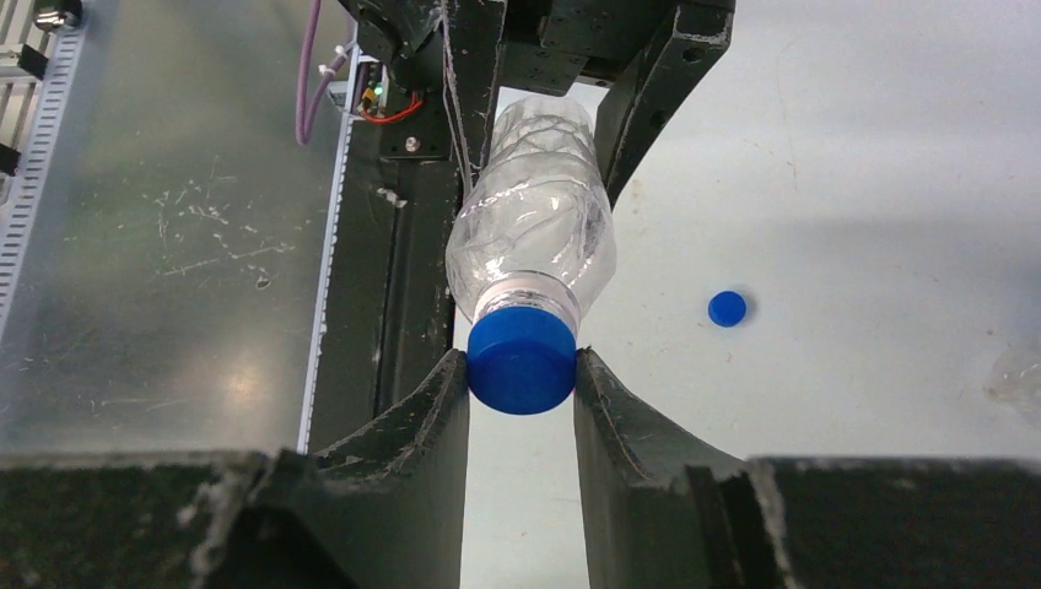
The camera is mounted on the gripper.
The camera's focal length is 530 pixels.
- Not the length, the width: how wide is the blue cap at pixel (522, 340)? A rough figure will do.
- ~1 inch
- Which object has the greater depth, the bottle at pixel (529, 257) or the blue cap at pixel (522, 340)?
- the bottle
